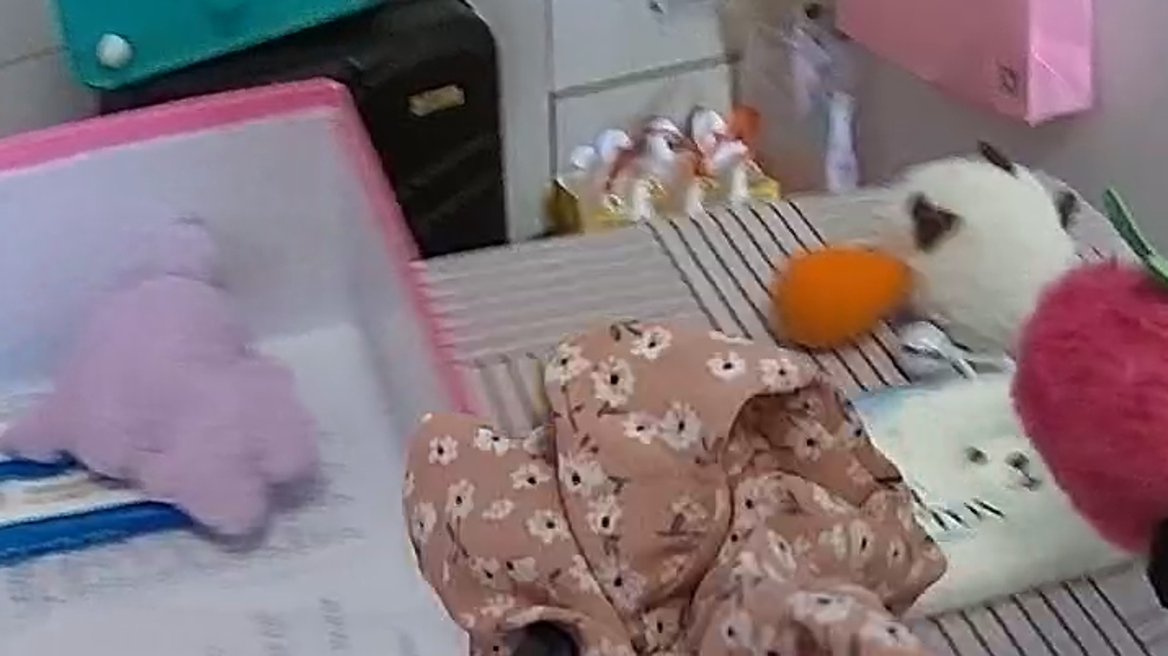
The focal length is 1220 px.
> Hey, how wide's the orange plush, in centimetres?
5.1
> How far is the orange plush @ [830, 299] from the floral cloth @ [704, 511], in centimetres?
31.8
> Can you tell me which is farther away, the orange plush or the floral cloth @ [704, 511]?
orange plush
